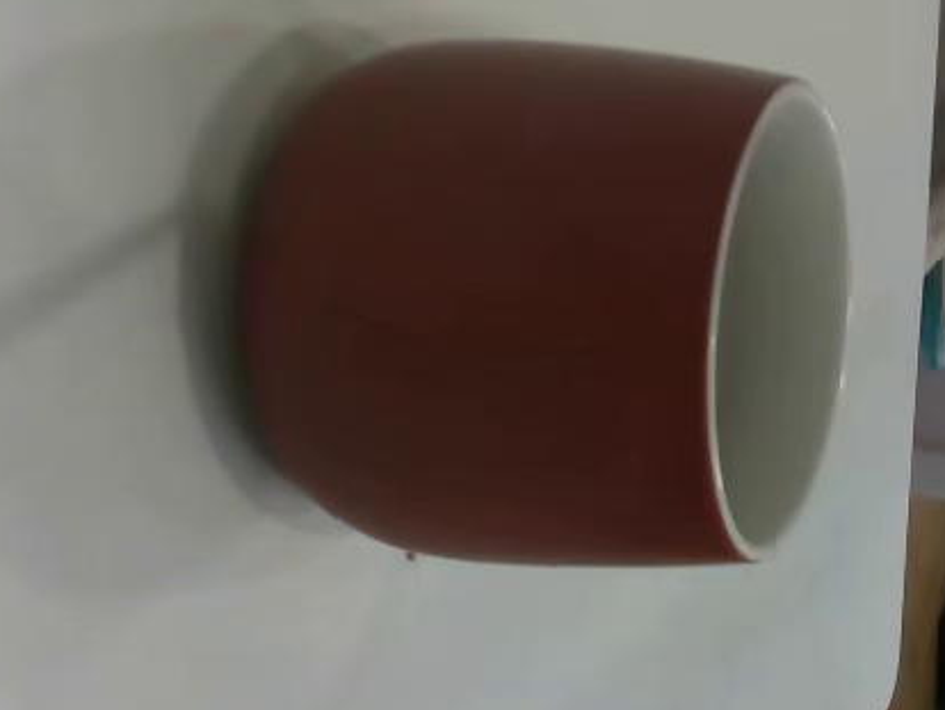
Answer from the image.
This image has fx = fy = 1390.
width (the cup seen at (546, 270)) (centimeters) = 11.0
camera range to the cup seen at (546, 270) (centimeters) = 20.5
